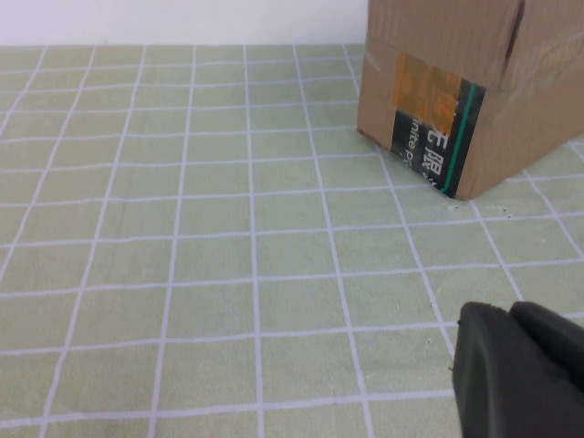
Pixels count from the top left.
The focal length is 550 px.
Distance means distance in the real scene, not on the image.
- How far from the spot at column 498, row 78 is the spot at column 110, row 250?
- About 0.248 metres.
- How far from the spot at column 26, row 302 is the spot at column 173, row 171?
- About 0.141 metres.
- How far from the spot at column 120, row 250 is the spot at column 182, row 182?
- About 0.076 metres.
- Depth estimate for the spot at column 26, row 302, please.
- About 0.313 metres.
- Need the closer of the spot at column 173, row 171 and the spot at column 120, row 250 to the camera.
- The spot at column 120, row 250.
